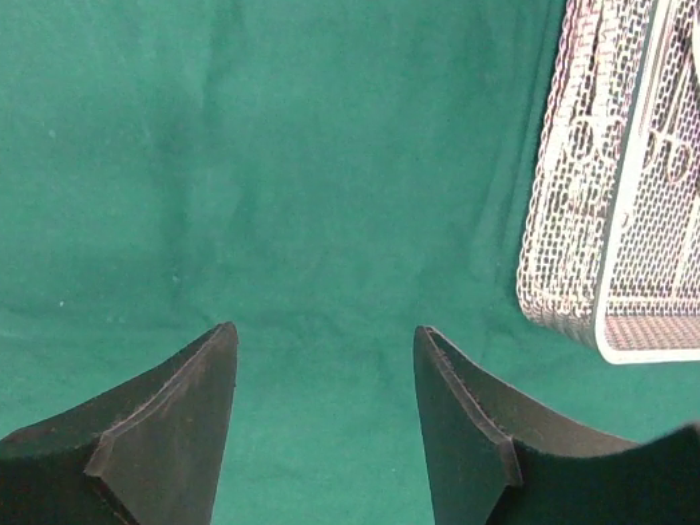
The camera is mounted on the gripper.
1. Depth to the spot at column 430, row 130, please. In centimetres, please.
27.1
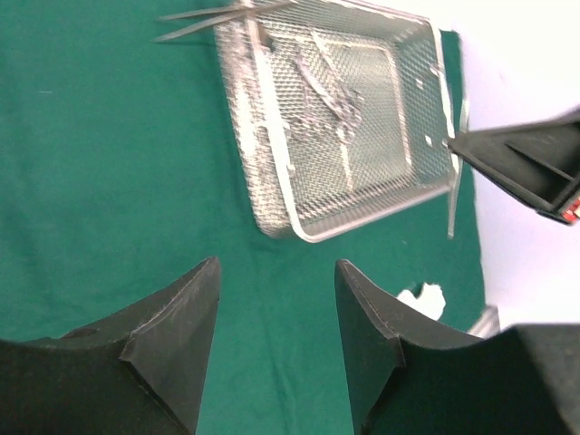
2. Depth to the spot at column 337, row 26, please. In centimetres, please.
46.1
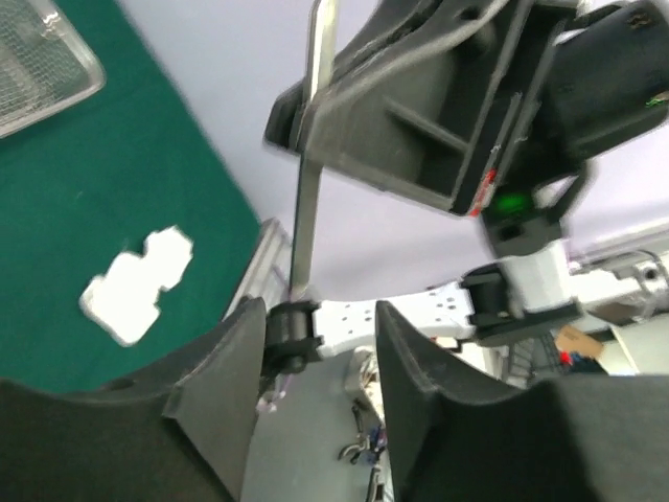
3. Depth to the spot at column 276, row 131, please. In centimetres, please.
10.8
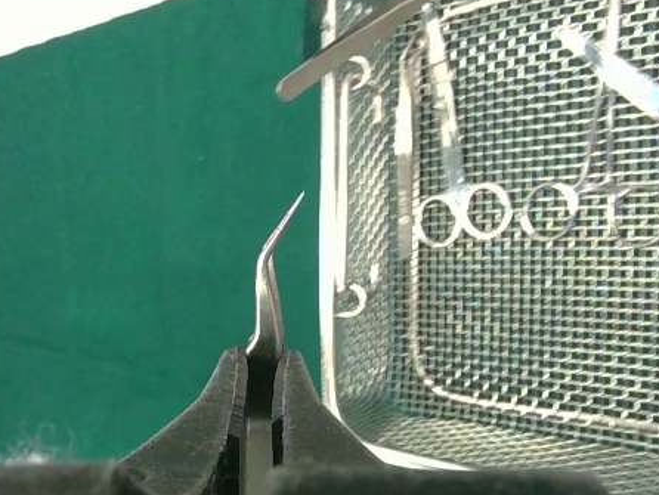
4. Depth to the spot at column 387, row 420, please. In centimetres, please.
31.0
